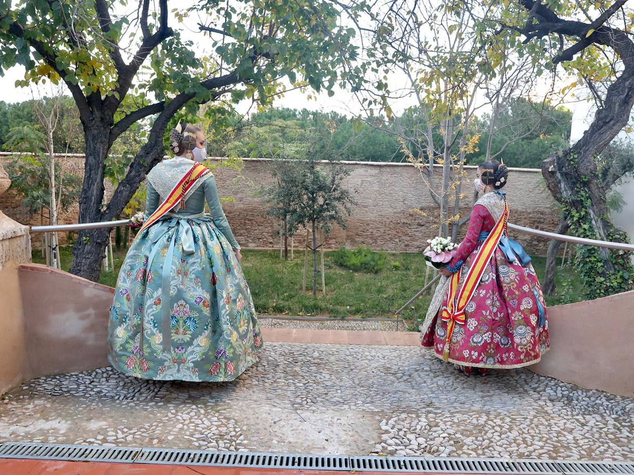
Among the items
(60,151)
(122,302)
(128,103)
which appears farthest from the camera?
(60,151)

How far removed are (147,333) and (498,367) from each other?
2146mm

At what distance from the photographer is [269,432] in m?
2.63

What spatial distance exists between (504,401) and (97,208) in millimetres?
4133

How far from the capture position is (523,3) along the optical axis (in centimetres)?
563

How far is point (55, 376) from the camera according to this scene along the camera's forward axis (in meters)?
3.23

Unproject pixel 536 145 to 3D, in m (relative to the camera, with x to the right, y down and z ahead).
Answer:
(6.64, -2.80, 15.67)

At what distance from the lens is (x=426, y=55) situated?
153 inches

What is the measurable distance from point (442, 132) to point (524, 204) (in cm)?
501

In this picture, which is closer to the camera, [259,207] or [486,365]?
[486,365]

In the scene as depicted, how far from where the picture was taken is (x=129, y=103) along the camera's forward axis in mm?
6007

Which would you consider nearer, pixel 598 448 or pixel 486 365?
pixel 598 448

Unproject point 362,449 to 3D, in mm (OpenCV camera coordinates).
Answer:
(222, 1024, 2493)

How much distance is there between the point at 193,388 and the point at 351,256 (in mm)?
7707

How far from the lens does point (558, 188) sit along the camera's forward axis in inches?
260

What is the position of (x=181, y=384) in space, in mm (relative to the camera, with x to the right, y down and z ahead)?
(-837, 910, 3196)

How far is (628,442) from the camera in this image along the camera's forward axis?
8.64 feet

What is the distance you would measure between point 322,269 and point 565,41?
4.90 meters

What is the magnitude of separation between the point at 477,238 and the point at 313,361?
1458mm

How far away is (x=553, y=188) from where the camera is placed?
21.7 feet

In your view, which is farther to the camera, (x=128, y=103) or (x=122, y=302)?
(x=128, y=103)

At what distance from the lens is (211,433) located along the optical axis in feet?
8.54

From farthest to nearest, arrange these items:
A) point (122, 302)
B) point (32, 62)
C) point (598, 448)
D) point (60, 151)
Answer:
point (60, 151) > point (32, 62) > point (122, 302) > point (598, 448)
